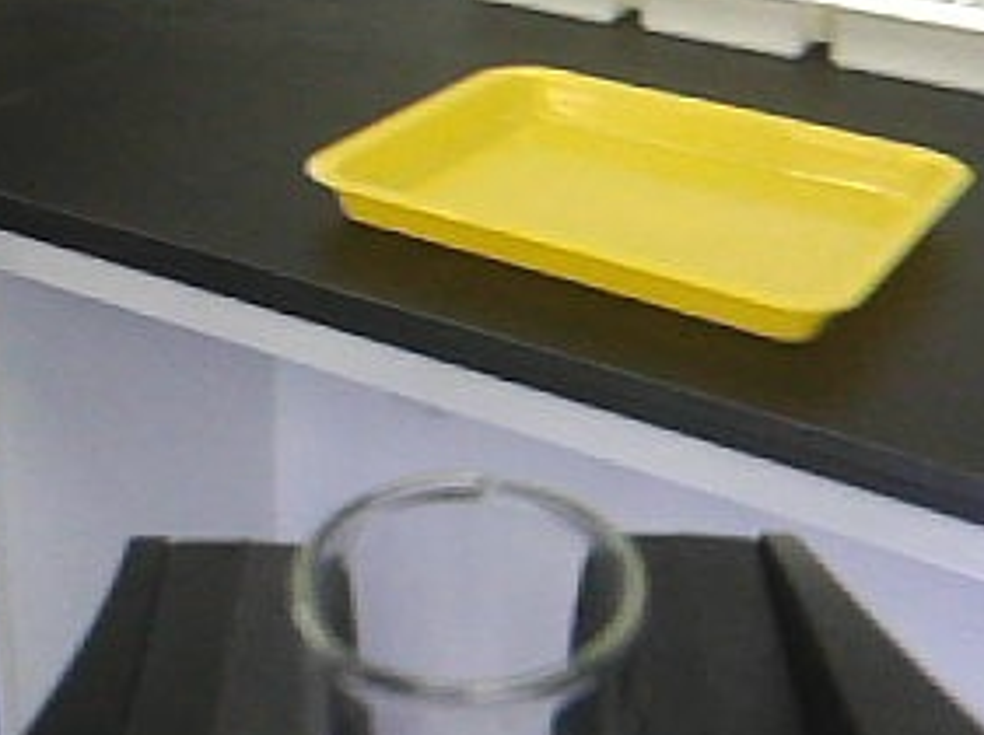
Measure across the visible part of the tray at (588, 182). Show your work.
Actual size ≈ 34.1 cm
Edge pixels: (359, 130), (902, 255)
Size in the image = √((902 − 359)² + (255 − 130)²) = 557 px
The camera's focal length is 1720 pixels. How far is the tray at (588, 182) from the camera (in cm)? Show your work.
Depth = focal length × actual size / size in the image = 1720 × 34.1 / 557 = 105.3 cm
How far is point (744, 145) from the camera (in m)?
1.130
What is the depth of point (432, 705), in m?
0.091
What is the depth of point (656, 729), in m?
0.098
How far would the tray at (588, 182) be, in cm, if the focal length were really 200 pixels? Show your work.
Depth = focal length × actual size / size in the image = 200 × 34.1 / 557 = 12.2 cm
